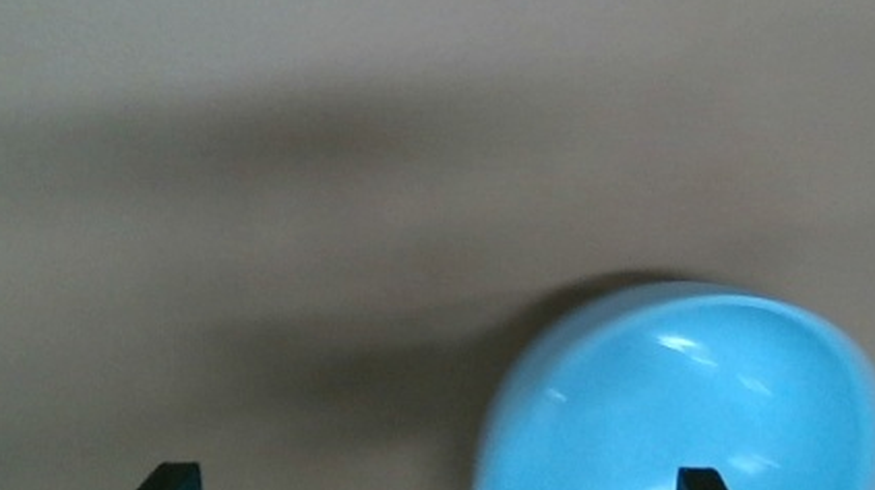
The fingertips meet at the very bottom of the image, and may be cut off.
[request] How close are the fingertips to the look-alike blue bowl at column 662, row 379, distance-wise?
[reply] 14.0 cm.
